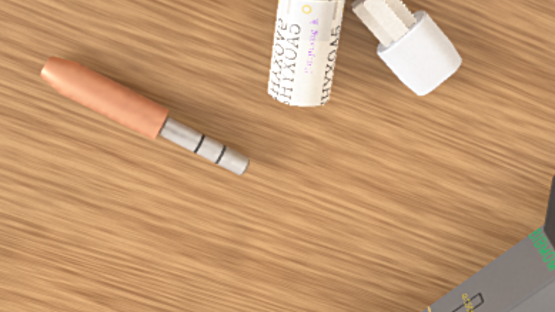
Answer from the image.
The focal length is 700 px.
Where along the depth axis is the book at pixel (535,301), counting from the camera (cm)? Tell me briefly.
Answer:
Estimated at 22.1 centimetres.
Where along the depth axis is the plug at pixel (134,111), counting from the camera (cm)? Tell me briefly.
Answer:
Estimated at 21.0 centimetres.
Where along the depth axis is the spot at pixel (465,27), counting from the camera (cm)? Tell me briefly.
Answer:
Estimated at 20.9 centimetres.
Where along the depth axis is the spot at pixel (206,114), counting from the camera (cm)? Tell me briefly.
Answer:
Estimated at 22.2 centimetres.
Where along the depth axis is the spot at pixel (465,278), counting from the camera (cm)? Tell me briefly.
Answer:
Estimated at 24.8 centimetres.
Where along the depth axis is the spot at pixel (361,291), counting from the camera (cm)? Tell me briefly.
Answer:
Estimated at 25.1 centimetres.
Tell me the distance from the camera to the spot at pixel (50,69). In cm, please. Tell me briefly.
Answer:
About 20.6 centimetres from the camera.
